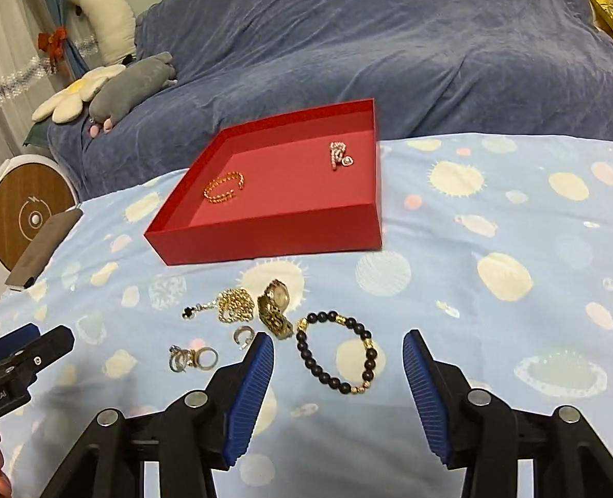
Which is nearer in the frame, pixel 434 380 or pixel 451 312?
pixel 434 380

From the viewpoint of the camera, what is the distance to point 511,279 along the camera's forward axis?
0.210 meters

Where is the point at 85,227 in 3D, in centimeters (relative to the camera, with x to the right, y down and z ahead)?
(-40.9, -4.1, 48.1)

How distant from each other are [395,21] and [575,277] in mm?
1075

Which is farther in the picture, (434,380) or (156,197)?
(156,197)

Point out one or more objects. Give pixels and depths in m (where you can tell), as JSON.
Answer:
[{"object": "black clover", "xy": [189, 312], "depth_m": 0.278}, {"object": "red tray", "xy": [264, 243], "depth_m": 0.285}, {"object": "blue-covered sofa", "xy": [387, 39], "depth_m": 0.839}, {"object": "gold watch", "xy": [275, 308], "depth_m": 0.250}, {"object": "brown case", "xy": [43, 246]}, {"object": "small hoop", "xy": [243, 335]}]

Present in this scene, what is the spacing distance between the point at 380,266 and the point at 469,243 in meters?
0.081

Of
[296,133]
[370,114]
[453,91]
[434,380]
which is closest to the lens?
[434,380]

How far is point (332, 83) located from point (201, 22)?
94.4 centimetres

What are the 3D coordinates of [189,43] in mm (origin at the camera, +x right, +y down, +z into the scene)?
(-578, -969, 1203)

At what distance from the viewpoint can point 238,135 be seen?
1.533ft

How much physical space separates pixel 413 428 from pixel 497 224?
19.5 cm

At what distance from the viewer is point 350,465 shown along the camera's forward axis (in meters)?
0.158

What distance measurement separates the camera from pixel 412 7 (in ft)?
2.780

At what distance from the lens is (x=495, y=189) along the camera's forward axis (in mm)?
287

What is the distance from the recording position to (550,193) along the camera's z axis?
0.260m

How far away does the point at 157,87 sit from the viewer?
3.713 feet

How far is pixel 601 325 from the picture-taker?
0.512 feet
